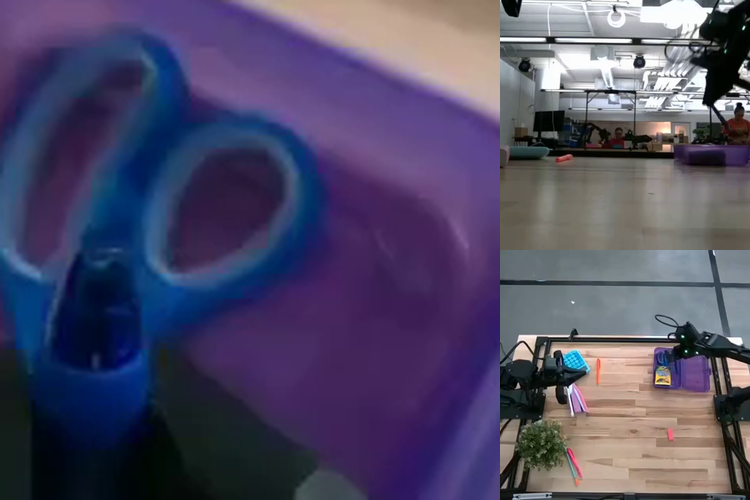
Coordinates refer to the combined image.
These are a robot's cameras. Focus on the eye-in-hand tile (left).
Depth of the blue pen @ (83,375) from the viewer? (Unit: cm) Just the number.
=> 8.7
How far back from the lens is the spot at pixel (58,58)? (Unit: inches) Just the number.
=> 10.1
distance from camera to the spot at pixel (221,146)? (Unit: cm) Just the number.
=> 25.5
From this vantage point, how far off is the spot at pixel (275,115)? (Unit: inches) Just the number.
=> 10.0
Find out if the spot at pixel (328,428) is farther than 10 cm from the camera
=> Yes
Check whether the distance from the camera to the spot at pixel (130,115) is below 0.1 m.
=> No
